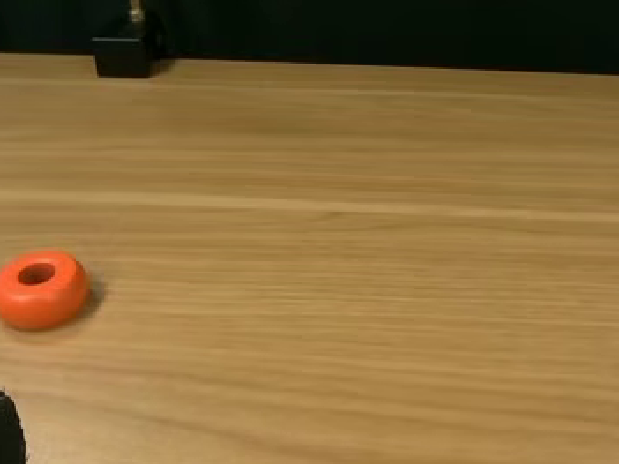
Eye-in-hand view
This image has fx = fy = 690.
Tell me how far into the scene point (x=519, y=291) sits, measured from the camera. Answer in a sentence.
That's 35.1 cm.

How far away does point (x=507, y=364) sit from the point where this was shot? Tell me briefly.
Around 31.1 cm.

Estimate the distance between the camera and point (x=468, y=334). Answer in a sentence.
It's roughly 32.8 cm from the lens.

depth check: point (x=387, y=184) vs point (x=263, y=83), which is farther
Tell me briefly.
Farther: point (x=263, y=83)

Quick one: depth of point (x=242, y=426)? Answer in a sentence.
Point (x=242, y=426) sits about 28.9 cm away.

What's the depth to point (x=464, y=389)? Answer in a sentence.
I'd say 30.1 cm.

